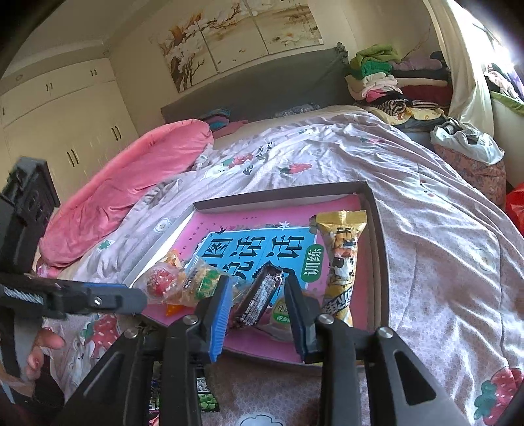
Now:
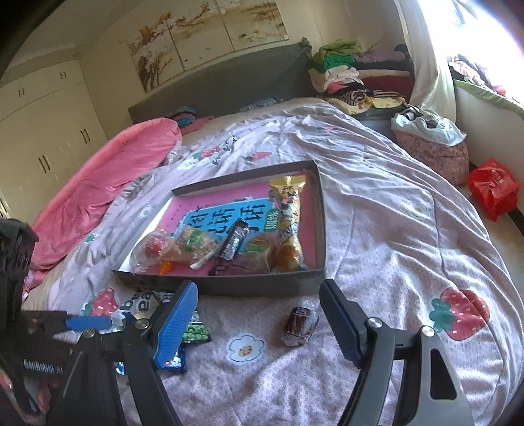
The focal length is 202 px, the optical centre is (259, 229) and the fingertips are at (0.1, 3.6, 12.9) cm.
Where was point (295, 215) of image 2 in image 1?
[351, 276]
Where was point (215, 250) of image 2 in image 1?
[236, 299]
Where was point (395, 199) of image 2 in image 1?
[462, 244]
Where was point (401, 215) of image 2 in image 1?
[469, 269]
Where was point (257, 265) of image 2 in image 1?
[288, 337]
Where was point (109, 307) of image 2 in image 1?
[110, 336]
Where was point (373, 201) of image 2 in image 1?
[439, 245]
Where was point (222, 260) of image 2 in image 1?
[242, 323]
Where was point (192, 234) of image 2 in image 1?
[205, 276]
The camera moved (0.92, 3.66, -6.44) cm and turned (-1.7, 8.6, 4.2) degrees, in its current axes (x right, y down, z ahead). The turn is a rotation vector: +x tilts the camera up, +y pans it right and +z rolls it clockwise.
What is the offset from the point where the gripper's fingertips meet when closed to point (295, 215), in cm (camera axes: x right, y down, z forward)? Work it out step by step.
Match in image 1: (351, 276)
Lens distortion: small
With the camera's turn undone = (351, 276) rotated by (1.7, -8.6, -4.2) degrees = (319, 262)
Shift in y = 262 - 215 = 47 px
Pixels from centre = 262 - 229 = 33 px
Depth = (focal length × move down - pixels from centre × move ahead) / shift = (202 × 3.66 - 33 × (-6.44)) / 47 = (739.32 - (-212.52)) / 47 = 951.84 / 47 = 20.3 cm
Right of the camera = (x - centre x) × depth / focal length = (295 - 259) × 20.3 / 202 = 3.6 cm
Down from the camera = (y - centre y) × depth / focal length = (215 - 229) × 20.3 / 202 = -1.4 cm
Offset = (right, down, depth) - fingertips = (3.6, -1.4, 20.3) - (0.1, 3.6, 12.9) = (3.5, -5.0, 7.4) cm
Between the fingers? no
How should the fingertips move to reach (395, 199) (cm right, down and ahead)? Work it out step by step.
Match in image 1: (462, 244)
Lens distortion: too large to triangulate
Depth by eye ≈ 22.2 cm
Right of the camera ≈ 18.0 cm
Down from the camera ≈ -4.0 cm
Offset = (right, down, depth) - fingertips = (18.0, -4.0, 22.2) - (0.1, 3.6, 12.9) = (17.9, -7.6, 9.3) cm
Between the fingers? no
